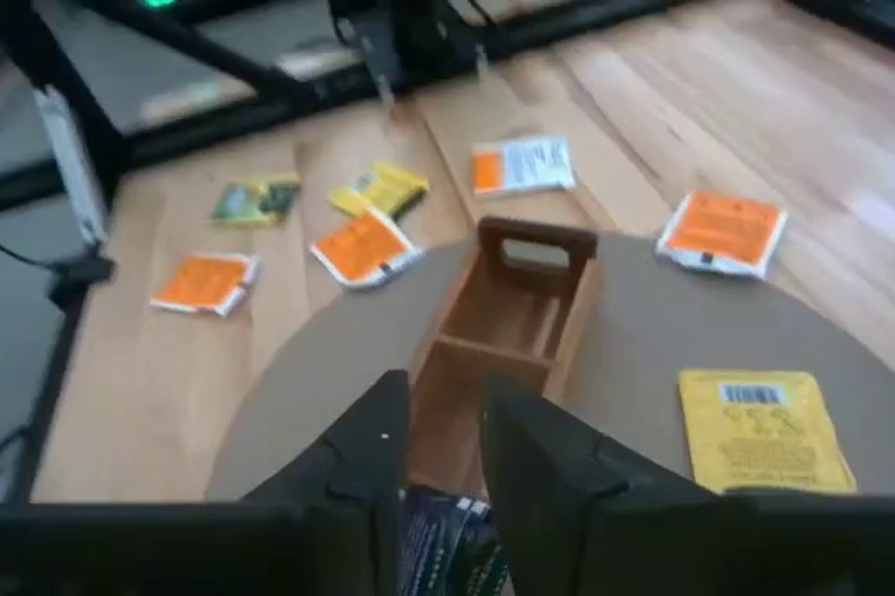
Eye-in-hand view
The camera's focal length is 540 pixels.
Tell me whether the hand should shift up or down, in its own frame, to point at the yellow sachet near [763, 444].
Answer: Down
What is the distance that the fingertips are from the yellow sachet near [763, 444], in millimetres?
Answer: Roughly 233 millimetres
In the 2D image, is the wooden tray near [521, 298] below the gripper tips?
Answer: No
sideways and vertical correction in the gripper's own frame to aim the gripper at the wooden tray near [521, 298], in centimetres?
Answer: 6.8 centimetres to the right, 6.3 centimetres down
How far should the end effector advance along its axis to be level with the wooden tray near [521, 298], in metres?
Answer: Roughly 0.223 metres
